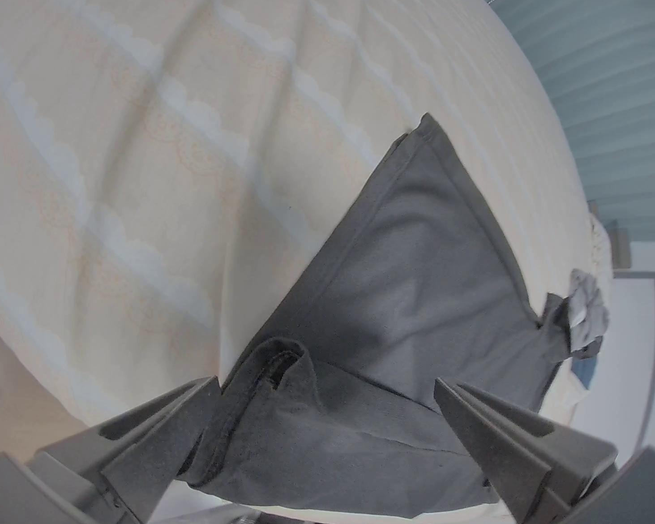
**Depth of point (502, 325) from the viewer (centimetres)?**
22.3 cm

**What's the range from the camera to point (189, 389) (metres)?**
0.072 m

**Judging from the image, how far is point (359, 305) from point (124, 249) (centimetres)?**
13.5 cm

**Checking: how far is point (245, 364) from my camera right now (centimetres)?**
11.0 cm

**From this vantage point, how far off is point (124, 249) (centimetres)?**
9.2 cm

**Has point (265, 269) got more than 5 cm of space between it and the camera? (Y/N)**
Y

